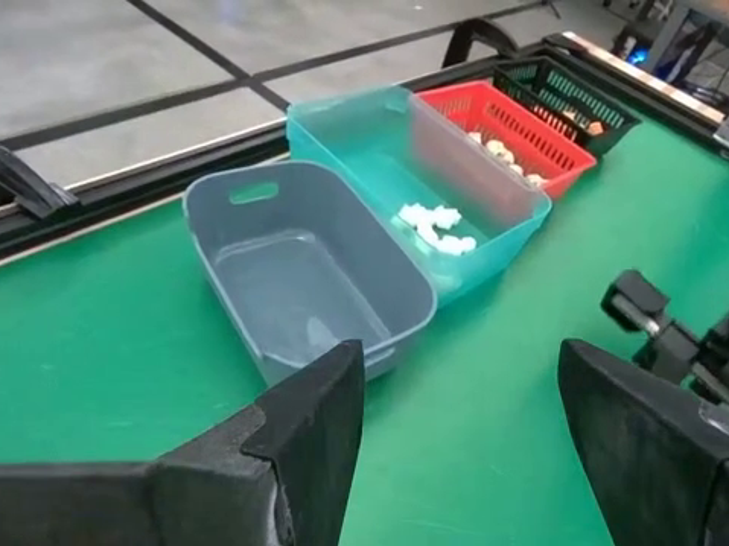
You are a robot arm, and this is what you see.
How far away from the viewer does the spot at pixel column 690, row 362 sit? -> 28.2 centimetres.
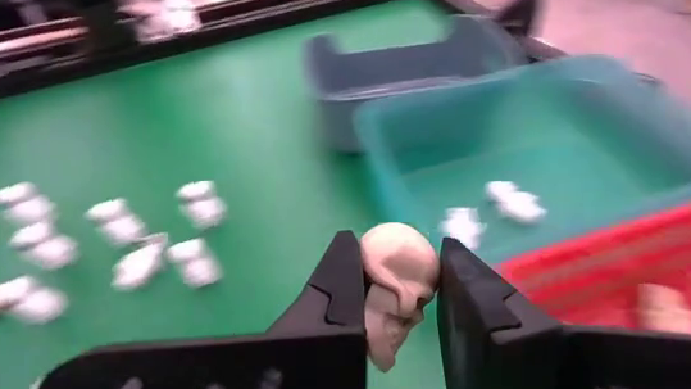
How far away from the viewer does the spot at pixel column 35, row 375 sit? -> 3.9 centimetres.
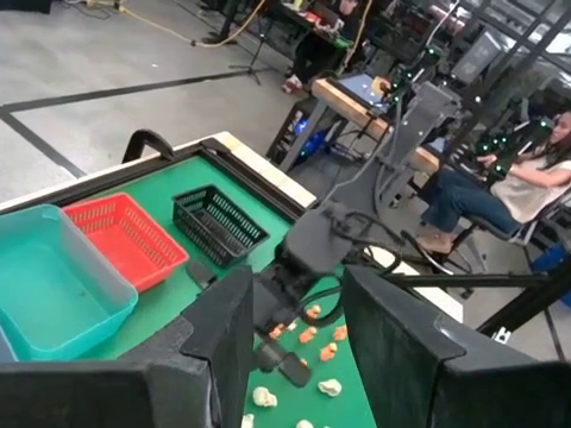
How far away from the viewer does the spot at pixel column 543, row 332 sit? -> 302.5 centimetres.
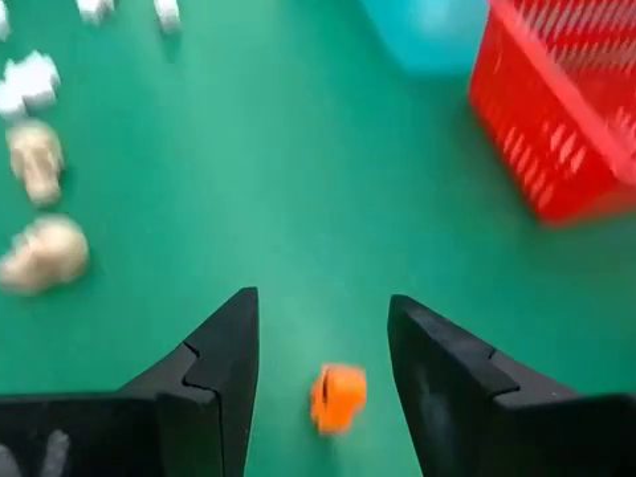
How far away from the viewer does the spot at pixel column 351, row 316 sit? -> 17.5 centimetres.
